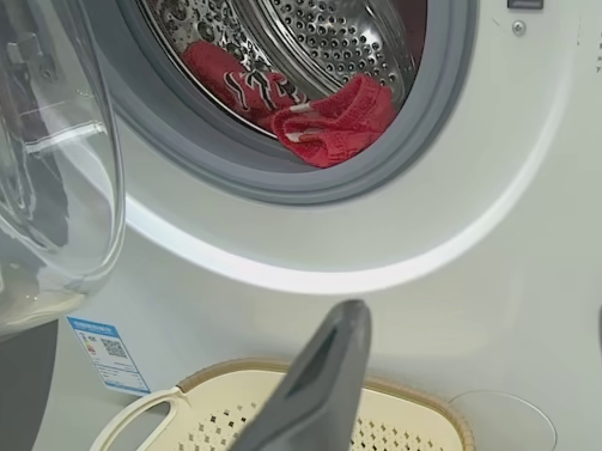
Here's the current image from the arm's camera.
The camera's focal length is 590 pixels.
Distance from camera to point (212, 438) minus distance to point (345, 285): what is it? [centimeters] 7.9
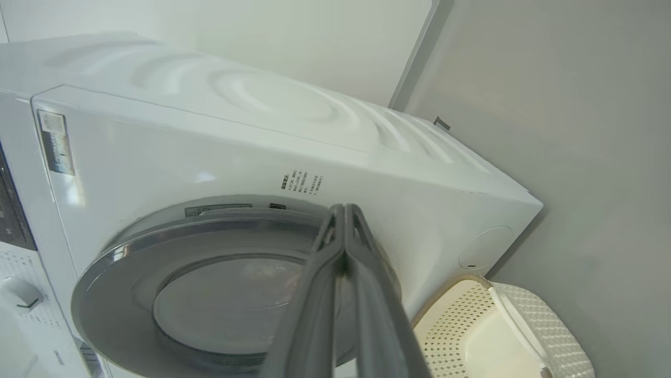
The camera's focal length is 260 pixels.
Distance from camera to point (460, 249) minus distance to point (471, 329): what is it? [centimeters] -9.6
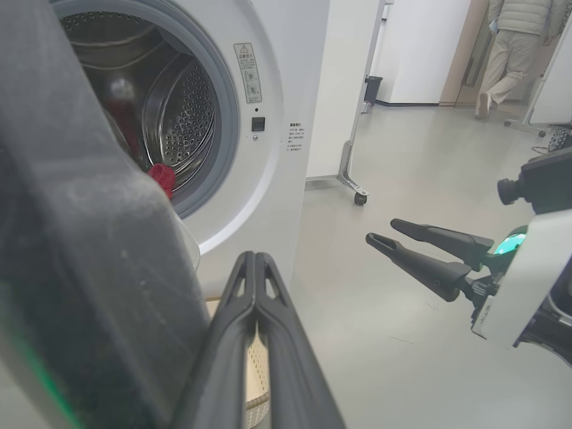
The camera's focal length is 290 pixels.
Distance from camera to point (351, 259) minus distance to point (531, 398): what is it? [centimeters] 34.8
